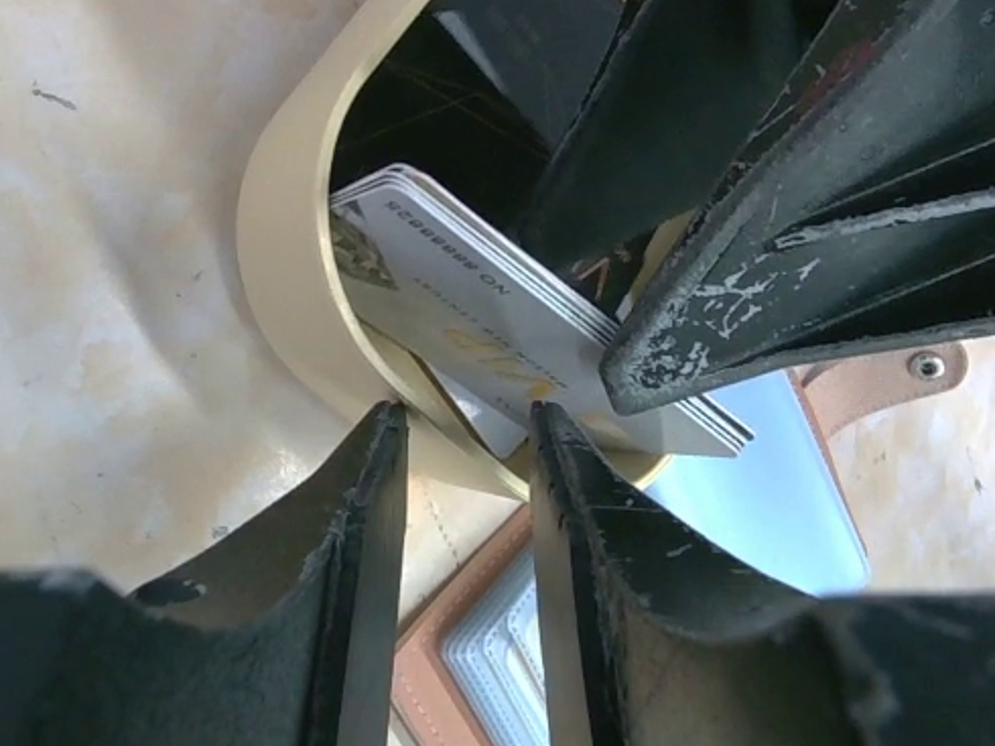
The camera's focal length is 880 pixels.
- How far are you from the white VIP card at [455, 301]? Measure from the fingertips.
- about 21 mm
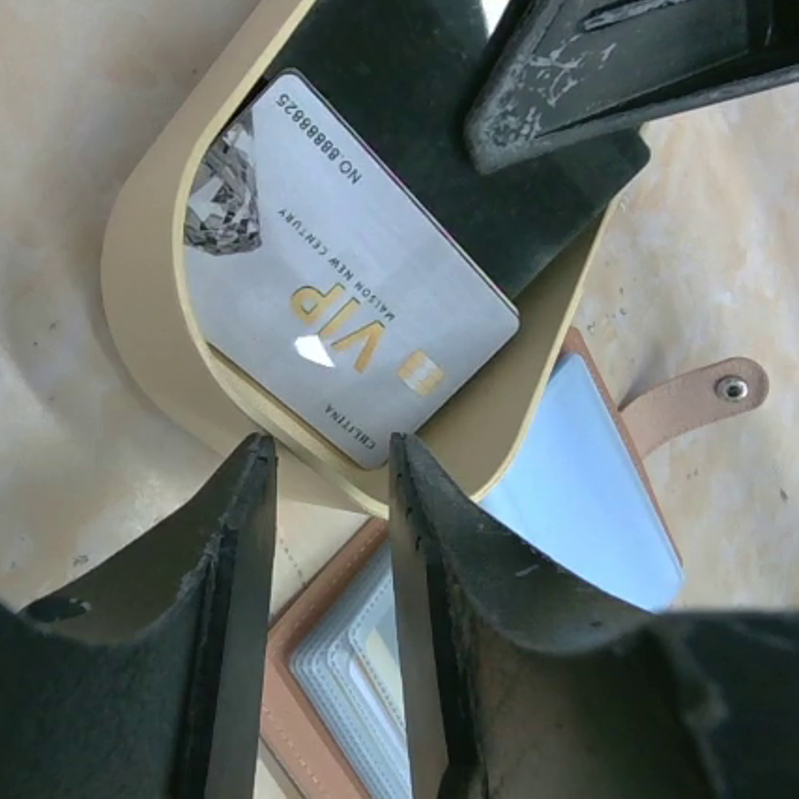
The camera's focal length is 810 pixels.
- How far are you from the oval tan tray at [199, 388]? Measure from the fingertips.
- about 27 mm
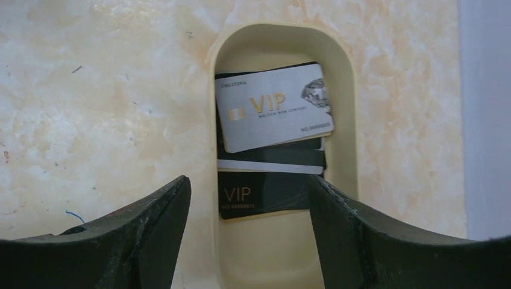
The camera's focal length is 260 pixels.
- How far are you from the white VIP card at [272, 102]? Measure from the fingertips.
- about 71 mm
